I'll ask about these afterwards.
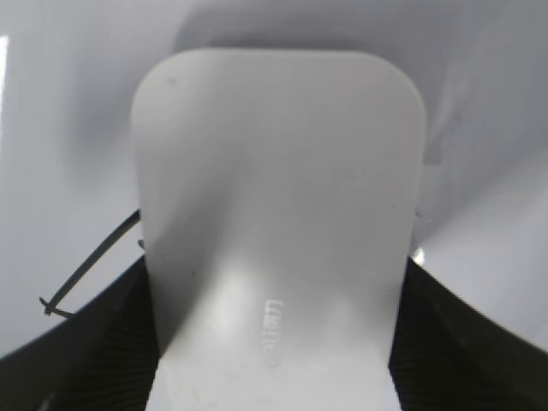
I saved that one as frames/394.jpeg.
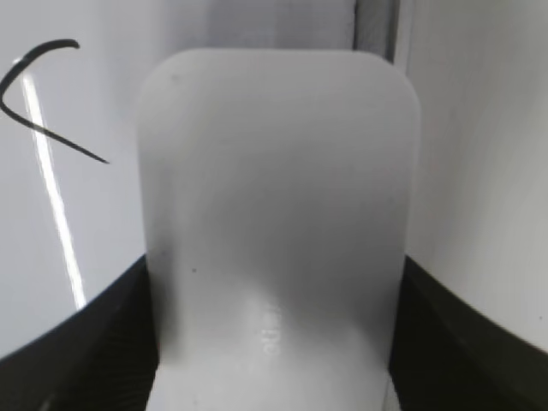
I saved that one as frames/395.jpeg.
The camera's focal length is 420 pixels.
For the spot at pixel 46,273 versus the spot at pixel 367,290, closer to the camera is the spot at pixel 367,290.
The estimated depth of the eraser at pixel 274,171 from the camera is 9.0 cm.
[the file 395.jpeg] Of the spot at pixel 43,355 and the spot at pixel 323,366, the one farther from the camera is the spot at pixel 323,366.
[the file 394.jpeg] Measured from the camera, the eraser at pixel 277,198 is 8.9 cm away.
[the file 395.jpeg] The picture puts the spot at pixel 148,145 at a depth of 9.0 cm.
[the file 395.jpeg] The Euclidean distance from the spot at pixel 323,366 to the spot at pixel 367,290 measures 2.3 cm.
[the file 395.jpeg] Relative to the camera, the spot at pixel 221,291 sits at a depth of 9.9 cm.
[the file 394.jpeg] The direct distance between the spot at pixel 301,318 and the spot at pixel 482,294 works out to 9.1 cm.
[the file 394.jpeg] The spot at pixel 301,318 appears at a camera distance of 9.8 cm.
